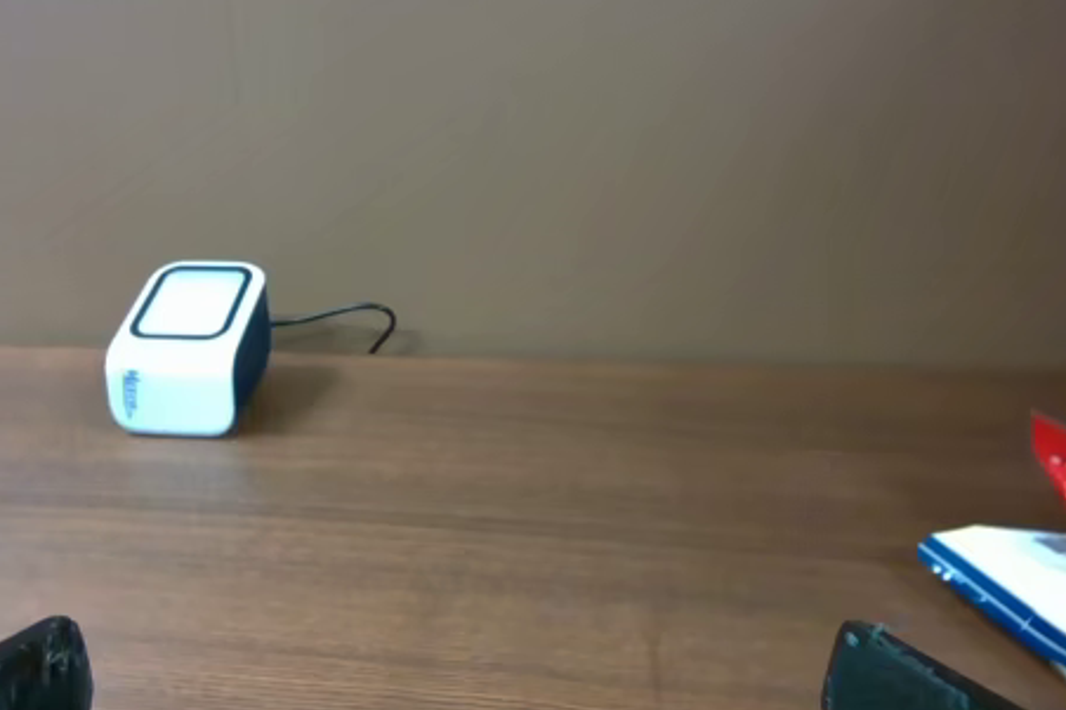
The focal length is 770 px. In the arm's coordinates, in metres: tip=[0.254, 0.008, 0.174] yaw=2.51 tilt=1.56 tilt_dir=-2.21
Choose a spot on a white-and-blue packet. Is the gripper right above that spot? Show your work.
White-and-blue packet: pixel (1064, 602)
Where the gripper would land: below the picture
Error right in the picture ≈ 0.259 m
Error up in the picture ≈ 0.182 m
Picture right, in the arm's axes = (cos(yaw), sin(yaw)) = (cos(2.51), sin(2.51)) = (-0.807, 0.590)
Picture up, in the arm's axes = (-sin(yaw), cos(yaw)) = (-0.590, -0.807)
Move = error right × picture right + error up × picture up = 0.259 × (-0.807, 0.590) + 0.182 × (-0.590, -0.807) = (-0.316, 0.006) m
Target = tip + move = (0.254, 0.008) + (-0.316, 0.006) = (-0.062, 0.014) m
Distance to move = √((-0.316)² + 0.006²) = 0.316 m
Lined up (within 0.02 m)? 0.316 ≥ 0.02, so no
